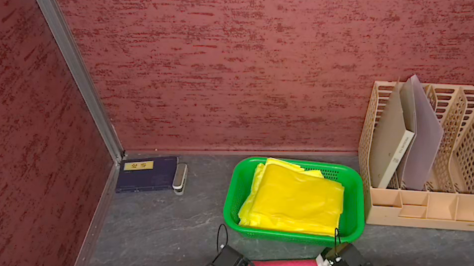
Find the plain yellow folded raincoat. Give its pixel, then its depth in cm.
(284, 196), 102.0 cm
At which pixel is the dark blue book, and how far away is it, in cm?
(147, 173), 115.3 cm
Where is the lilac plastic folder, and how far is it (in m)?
(427, 136), 0.950 m
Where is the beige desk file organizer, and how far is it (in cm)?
(456, 198), 101.0 cm
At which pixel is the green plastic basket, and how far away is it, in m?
(342, 171), 1.065 m
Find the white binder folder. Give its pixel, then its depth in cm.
(387, 155), 96.7 cm
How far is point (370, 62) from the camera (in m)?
0.996
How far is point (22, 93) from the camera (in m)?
0.800
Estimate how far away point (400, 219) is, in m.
1.014
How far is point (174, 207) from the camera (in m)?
1.088
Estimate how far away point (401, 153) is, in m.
0.912
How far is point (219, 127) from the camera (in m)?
1.182
